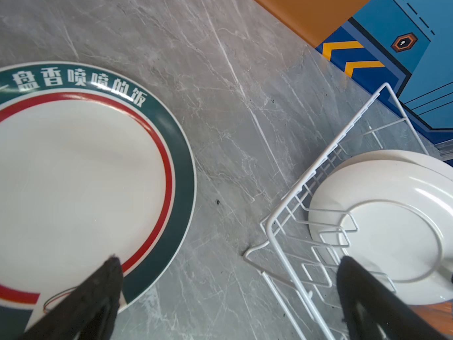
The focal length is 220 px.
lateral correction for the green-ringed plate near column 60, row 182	left
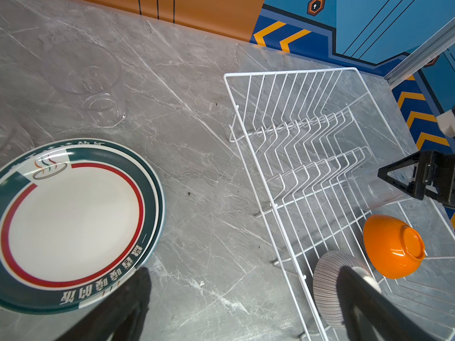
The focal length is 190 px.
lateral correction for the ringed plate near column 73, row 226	left
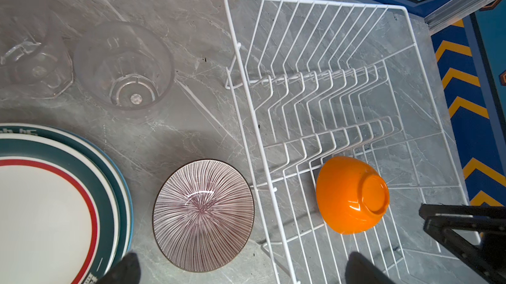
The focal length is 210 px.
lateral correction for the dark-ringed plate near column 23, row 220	left
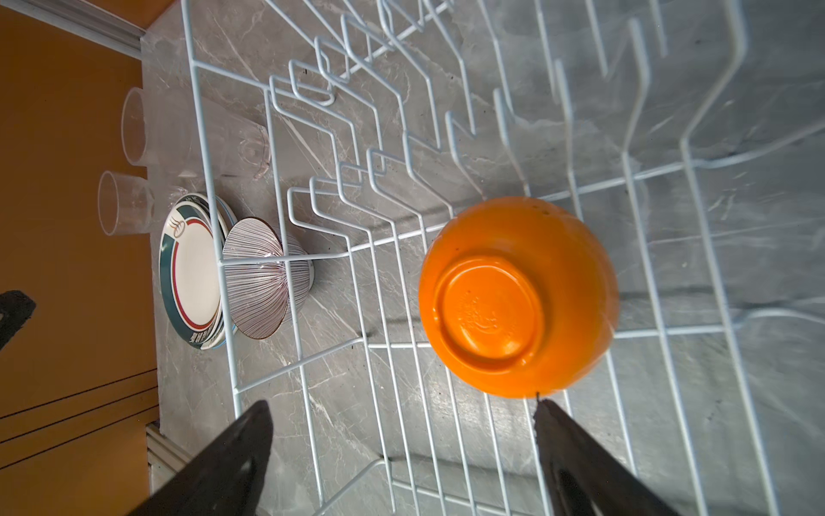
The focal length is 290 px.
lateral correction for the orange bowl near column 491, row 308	right
